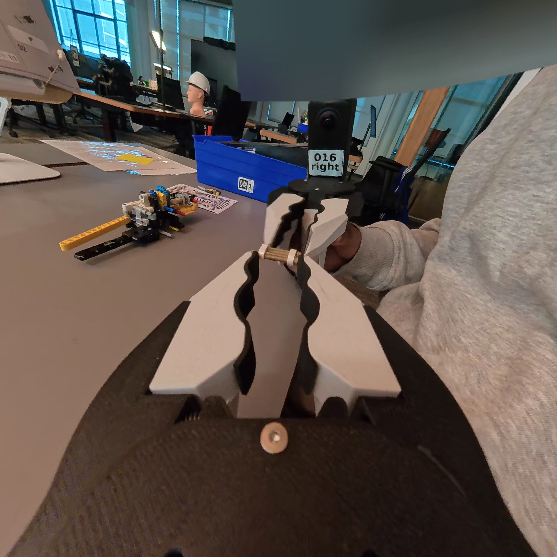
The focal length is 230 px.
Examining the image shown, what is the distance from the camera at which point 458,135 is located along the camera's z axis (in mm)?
4326

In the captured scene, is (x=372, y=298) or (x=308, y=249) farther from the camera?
(x=372, y=298)

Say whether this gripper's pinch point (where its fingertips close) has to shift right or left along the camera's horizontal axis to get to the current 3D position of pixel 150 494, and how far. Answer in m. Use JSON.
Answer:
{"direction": "left", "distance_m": 0.023}

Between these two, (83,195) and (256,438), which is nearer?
(256,438)

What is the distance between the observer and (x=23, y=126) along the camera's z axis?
3.265m

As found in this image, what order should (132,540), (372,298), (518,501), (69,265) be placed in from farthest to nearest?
1. (372,298)
2. (69,265)
3. (518,501)
4. (132,540)

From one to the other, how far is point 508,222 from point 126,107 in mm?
2602

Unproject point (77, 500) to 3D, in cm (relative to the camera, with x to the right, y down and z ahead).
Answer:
(-3.9, 4.2, 4.5)

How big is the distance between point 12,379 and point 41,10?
0.571 meters

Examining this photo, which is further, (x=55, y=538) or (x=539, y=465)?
(x=539, y=465)

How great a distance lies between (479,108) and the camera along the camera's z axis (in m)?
4.221

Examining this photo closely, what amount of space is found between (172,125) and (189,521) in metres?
3.100

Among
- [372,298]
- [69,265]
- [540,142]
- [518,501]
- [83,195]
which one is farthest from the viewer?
[83,195]

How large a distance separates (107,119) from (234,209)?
8.098 ft

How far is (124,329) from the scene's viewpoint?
204 millimetres

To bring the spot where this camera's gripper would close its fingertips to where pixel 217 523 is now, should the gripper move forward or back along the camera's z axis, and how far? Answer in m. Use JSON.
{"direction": "back", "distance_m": 0.113}

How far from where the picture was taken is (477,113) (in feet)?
13.871

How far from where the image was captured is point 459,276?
0.208 metres

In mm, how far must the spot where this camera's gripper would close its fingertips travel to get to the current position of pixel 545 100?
238

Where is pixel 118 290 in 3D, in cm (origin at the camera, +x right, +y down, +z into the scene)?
(-16.4, 1.2, 24.0)

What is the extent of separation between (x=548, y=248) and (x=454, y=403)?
0.156 m

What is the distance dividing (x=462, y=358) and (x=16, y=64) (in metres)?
0.633

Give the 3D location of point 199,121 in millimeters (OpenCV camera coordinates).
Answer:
(-875, -1732, 2577)

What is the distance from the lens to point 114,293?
23.5cm

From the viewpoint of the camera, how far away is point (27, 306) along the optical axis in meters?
0.202

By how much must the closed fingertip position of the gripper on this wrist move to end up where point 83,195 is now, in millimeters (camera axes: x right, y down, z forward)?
(-332, -126, 244)

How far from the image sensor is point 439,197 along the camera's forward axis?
4.060 meters
